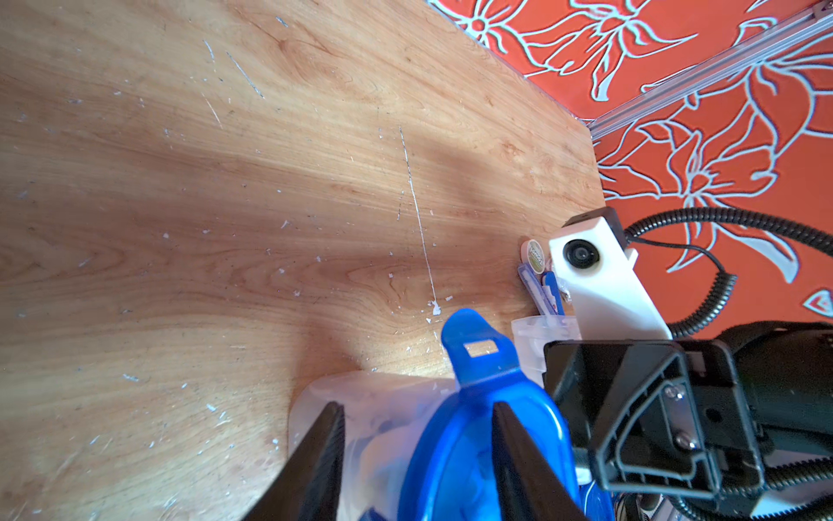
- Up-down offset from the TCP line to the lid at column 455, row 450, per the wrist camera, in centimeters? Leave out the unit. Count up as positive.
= -0.4
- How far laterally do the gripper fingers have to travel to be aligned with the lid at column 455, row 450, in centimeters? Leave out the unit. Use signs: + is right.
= 1.1
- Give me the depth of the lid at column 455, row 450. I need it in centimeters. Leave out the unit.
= 9.0
